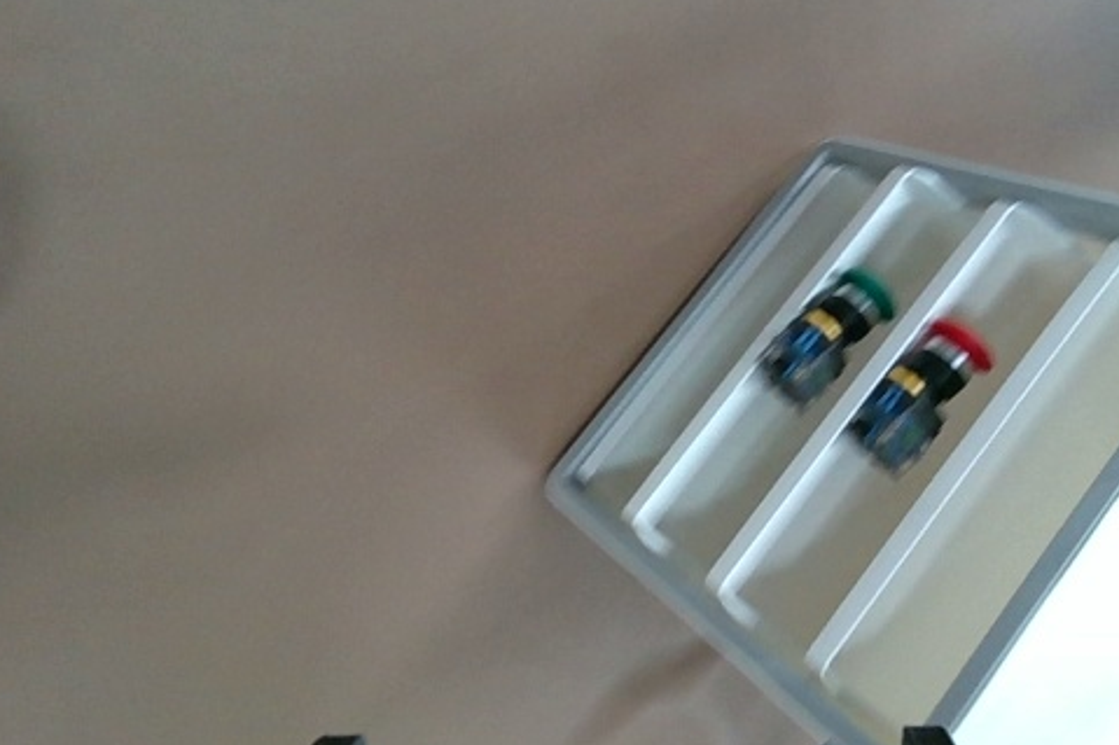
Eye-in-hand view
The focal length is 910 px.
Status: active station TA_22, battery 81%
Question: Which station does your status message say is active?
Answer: The active station is TA_22.

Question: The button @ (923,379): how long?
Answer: 0.080 m

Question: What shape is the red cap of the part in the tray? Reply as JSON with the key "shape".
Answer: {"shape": "round"}

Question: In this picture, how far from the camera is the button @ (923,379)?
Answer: 0.448 m

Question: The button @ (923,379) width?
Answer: 0.033 m

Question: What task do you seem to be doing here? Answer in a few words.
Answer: Sorting push buttons into a tray

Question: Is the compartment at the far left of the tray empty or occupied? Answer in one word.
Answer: Empty

